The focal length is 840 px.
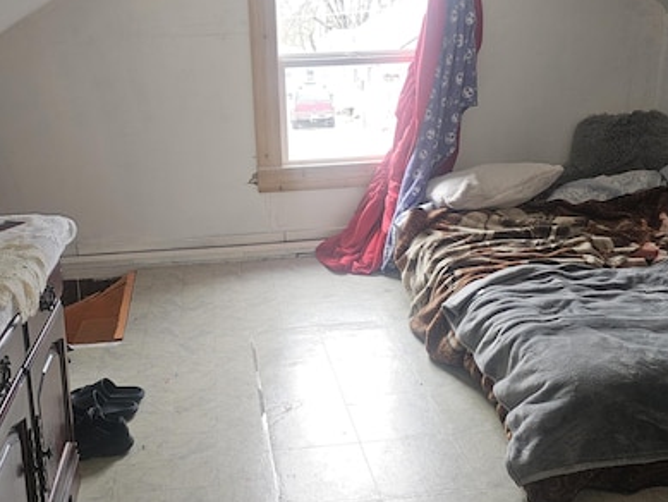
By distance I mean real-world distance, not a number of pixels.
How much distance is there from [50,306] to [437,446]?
1195 mm

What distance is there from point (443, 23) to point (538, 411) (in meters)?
2.25

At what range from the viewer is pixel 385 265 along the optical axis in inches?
155

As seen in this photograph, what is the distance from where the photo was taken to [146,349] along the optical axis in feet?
10.5

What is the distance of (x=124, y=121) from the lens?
3941mm

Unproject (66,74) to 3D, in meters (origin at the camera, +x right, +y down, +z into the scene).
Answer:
(-1.24, -0.82, 3.83)

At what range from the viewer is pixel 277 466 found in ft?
7.98

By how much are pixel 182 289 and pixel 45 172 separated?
2.91ft

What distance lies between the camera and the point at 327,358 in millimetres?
3107

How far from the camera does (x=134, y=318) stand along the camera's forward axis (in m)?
3.48

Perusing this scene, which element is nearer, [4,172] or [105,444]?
[105,444]

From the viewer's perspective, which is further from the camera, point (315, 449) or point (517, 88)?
point (517, 88)

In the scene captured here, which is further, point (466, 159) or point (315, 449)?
point (466, 159)

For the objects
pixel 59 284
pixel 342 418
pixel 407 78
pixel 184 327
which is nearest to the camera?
pixel 59 284

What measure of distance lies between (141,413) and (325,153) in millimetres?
1914

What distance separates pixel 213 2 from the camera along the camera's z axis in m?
3.85

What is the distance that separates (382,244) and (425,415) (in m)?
1.40

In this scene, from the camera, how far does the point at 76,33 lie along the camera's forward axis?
12.4 ft

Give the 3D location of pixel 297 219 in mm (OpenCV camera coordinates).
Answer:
(-184, -162, 4240)

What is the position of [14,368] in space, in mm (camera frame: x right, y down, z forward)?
(-645, 237, 1688)

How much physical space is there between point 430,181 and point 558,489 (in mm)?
2021

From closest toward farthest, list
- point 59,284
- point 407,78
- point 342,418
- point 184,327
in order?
1. point 59,284
2. point 342,418
3. point 184,327
4. point 407,78

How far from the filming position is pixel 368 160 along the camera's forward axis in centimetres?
421
